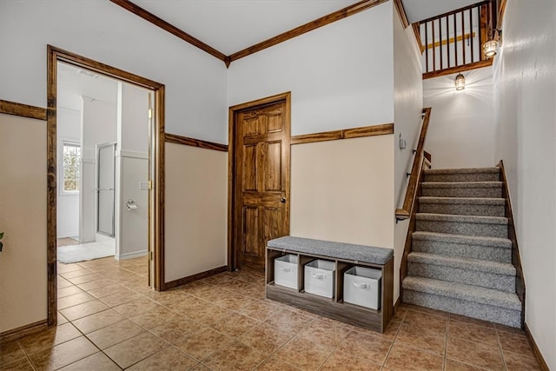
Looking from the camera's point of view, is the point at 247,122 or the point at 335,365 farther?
the point at 247,122

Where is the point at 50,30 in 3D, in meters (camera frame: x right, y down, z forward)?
(-1.84, -1.25, 2.20)

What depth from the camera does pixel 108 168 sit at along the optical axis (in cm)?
525

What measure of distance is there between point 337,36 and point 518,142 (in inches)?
78.0

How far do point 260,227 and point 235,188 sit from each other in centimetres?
64

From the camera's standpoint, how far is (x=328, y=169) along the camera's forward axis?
2844mm

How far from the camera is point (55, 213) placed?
2.20 metres

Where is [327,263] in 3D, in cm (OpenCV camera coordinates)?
(50, 78, 270)

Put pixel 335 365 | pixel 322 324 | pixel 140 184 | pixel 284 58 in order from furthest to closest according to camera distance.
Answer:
pixel 140 184
pixel 284 58
pixel 322 324
pixel 335 365

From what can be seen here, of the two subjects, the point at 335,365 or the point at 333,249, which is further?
the point at 333,249

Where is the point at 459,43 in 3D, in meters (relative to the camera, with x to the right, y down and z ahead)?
(3.45, -2.71, 5.17)

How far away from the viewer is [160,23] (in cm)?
296

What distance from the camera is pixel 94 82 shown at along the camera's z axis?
178 inches

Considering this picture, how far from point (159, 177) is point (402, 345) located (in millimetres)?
2715

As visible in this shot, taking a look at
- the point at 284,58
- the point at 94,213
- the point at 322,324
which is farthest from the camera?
the point at 94,213

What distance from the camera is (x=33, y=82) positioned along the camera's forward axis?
2.08 meters

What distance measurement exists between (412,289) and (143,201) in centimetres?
408

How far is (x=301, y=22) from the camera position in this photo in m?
2.99

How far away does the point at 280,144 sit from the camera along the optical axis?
134 inches

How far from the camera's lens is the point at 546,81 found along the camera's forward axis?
1.71 m

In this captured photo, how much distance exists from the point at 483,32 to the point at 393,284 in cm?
493

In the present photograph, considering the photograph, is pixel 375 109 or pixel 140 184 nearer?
pixel 375 109

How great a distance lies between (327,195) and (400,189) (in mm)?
725
